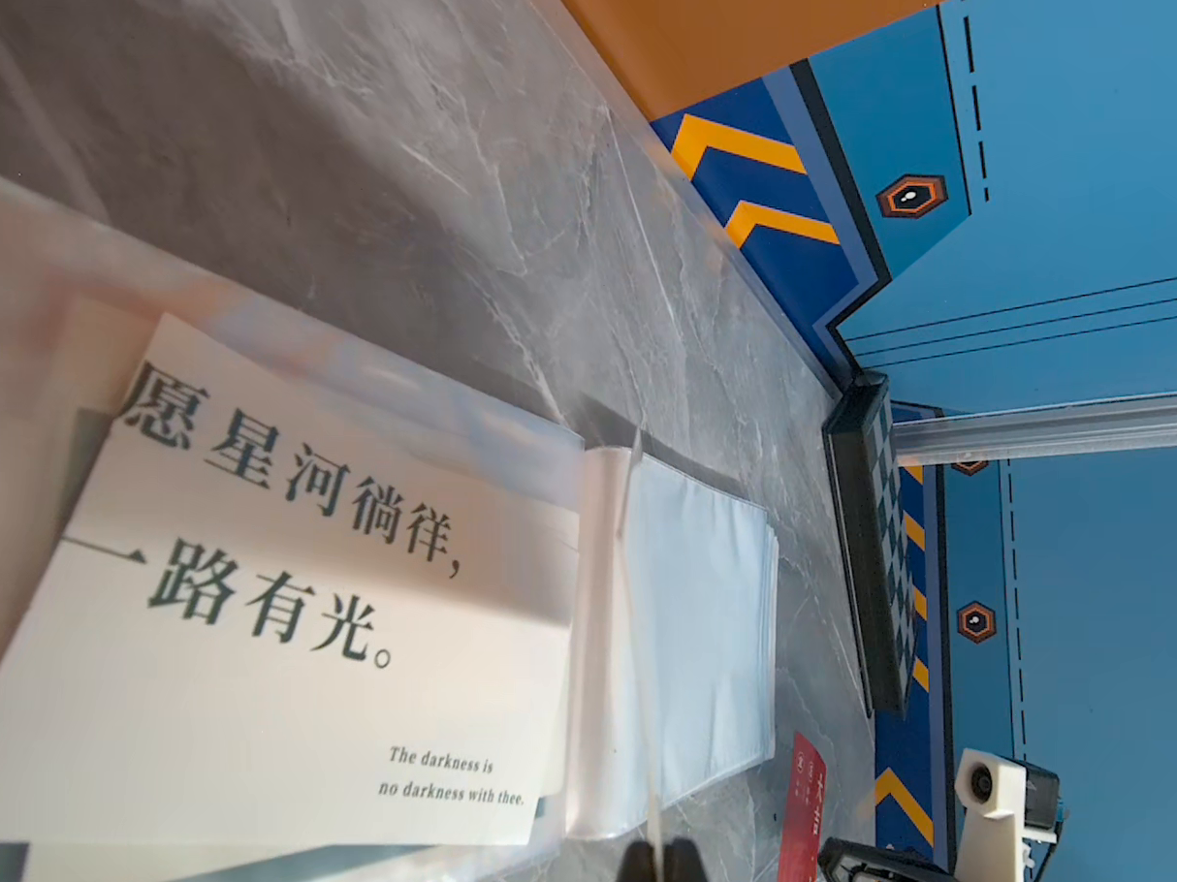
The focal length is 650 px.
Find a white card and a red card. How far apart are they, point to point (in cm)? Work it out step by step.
White card: at (191, 711), depth ≈ 13.2 cm
Red card: at (798, 876), depth ≈ 49.0 cm
Difference in the image plane ≈ 29.7 cm
Depth difference = 49.0 − 13.2 = 35.8 cm
Straight-line distance = √(difference in the image plane² + depth difference²) = √(29.7² + 35.8²) = 46.5 cm
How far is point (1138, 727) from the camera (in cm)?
69.3
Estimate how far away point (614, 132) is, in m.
0.319
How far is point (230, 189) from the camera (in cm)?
16.1
